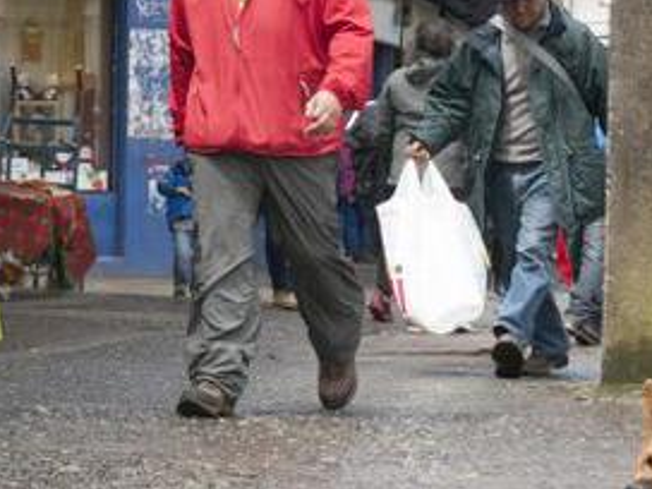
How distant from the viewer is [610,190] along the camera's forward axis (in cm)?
1070

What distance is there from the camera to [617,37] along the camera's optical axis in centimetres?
1064

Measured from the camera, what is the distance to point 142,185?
2478 cm

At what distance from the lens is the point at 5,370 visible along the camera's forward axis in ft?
37.8

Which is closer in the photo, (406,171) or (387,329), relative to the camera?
(406,171)

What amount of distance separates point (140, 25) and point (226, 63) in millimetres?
15803

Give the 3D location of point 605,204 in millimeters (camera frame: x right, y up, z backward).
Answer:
(1240, 176, -11400)

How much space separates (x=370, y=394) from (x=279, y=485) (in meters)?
3.11

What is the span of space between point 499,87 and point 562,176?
493 mm

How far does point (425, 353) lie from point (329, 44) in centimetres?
441

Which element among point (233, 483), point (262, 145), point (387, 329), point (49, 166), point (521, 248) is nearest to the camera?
point (233, 483)

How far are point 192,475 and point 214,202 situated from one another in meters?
1.74

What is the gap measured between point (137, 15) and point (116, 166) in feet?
4.81

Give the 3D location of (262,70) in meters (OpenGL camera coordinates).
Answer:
(-0.23, 0.62, -9.21)

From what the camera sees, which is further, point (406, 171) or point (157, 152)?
point (157, 152)

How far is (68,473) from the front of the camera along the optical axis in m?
7.73

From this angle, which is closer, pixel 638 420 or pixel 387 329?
pixel 638 420

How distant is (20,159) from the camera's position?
2448cm

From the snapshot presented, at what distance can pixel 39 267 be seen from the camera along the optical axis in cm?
1919

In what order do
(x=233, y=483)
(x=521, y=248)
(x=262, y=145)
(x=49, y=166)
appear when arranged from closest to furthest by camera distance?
(x=233, y=483), (x=262, y=145), (x=521, y=248), (x=49, y=166)

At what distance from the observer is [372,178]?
60.5 feet

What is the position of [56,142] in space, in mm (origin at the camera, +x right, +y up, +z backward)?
(-2562, 967, -24672)

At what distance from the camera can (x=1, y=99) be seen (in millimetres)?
24330
